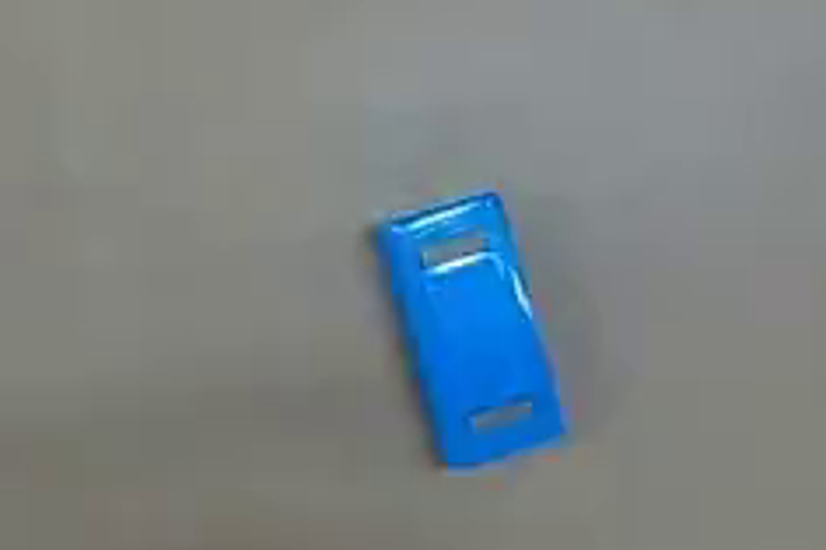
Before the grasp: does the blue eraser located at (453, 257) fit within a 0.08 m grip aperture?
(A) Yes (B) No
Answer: A
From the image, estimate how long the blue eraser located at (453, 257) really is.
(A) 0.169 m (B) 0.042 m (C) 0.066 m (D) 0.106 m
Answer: D
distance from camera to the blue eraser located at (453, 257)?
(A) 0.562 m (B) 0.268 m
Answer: A
